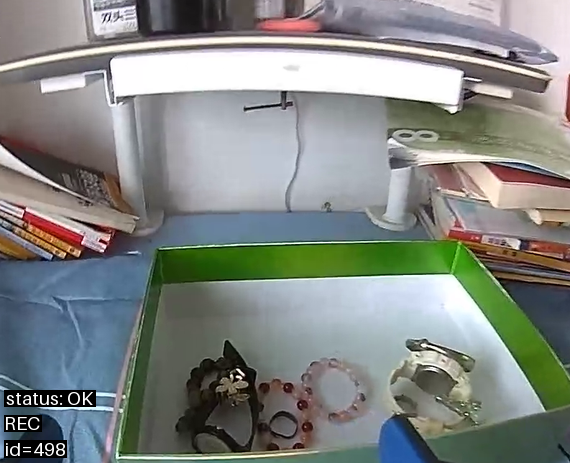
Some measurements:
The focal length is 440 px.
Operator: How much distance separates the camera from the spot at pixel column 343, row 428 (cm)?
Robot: 28.3 centimetres
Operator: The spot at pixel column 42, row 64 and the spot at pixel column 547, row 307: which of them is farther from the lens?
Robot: the spot at pixel column 547, row 307
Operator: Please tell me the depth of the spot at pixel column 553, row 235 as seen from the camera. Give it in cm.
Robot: 40.7 centimetres
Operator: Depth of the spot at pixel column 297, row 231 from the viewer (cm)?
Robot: 58.1 centimetres
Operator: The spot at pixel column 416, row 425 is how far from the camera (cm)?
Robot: 27.0 centimetres
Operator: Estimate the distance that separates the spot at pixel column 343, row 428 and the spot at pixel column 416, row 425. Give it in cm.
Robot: 5.2 centimetres
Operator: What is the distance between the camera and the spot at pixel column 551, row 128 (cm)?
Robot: 44.5 centimetres
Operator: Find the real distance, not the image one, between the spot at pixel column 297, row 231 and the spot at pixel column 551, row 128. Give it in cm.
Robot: 35.4 centimetres
